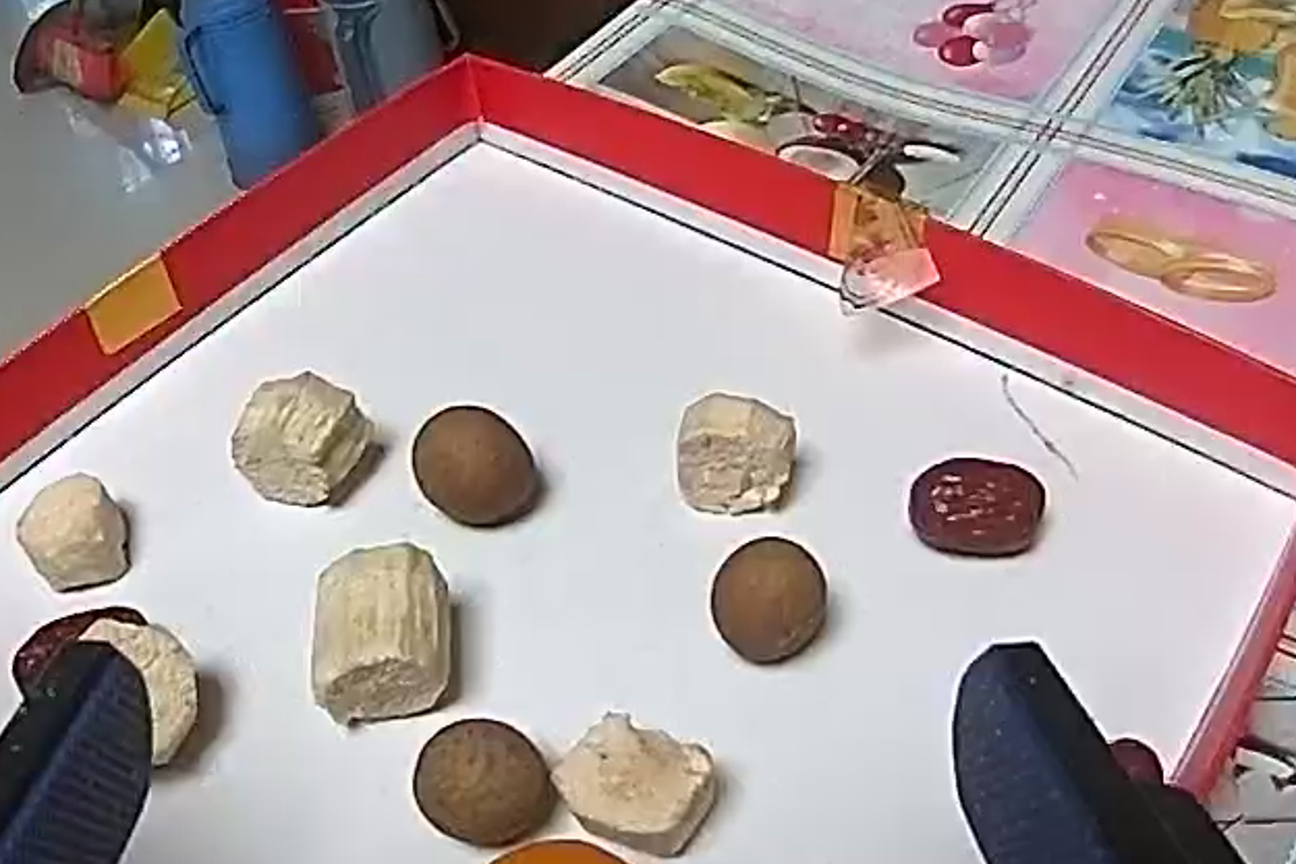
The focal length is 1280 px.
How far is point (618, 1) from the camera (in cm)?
163.8
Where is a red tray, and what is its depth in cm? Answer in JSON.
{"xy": [1108, 347], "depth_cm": 26.1}
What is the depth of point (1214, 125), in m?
0.350
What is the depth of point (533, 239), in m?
0.339
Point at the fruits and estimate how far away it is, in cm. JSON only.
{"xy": [386, 626], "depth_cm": 22.0}
